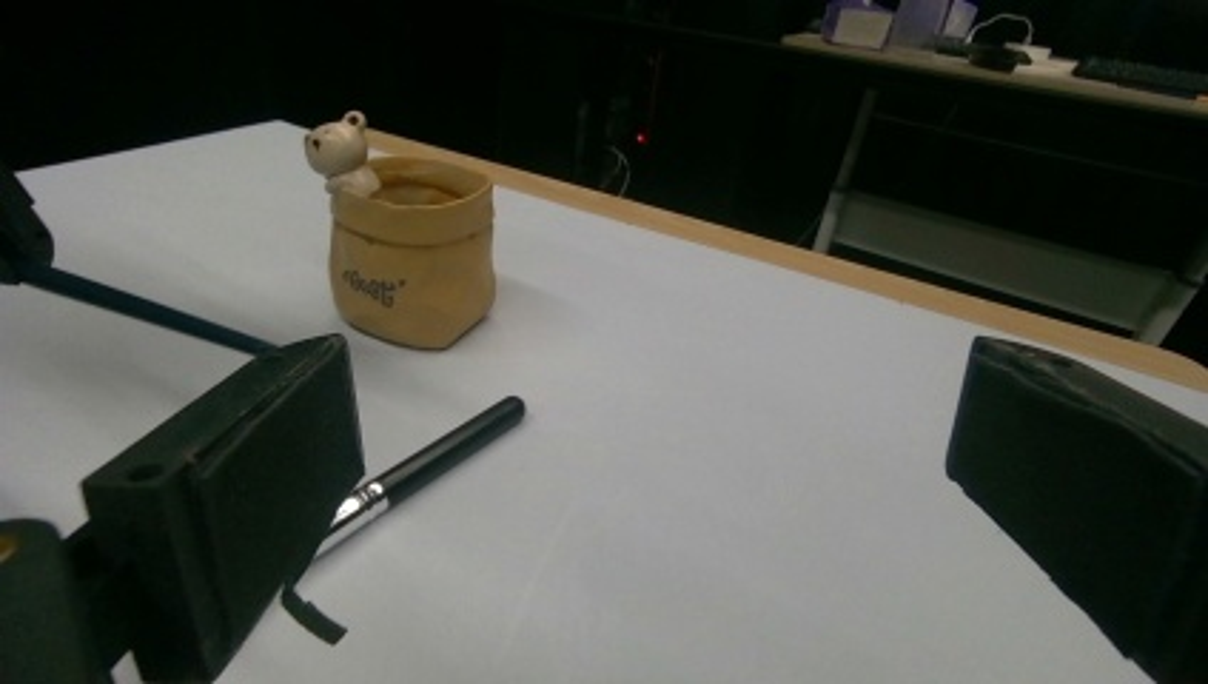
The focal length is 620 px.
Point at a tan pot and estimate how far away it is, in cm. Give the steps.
Position in the image: (408, 263)
Opposite edges: (331, 252), (491, 252)
Apparent size = 491 - 331 = 160 px
Physical size ≈ 7.6 cm
Distance from the camera = focal length · physical size / apparent size = 620 · 7.6 / 160 = 29.4 cm
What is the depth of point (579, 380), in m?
0.302
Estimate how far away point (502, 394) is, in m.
0.289
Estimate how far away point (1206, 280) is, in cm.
124.7
